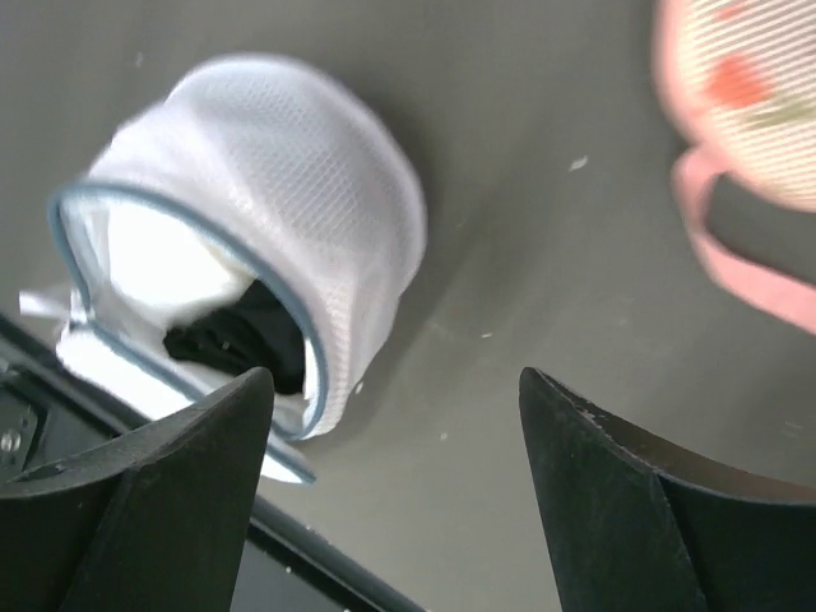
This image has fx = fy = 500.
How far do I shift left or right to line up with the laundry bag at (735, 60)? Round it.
Right 13 centimetres.

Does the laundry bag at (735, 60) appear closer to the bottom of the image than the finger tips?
No.

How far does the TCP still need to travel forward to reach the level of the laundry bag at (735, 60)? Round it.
12 centimetres.

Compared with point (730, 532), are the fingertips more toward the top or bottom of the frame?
Top.

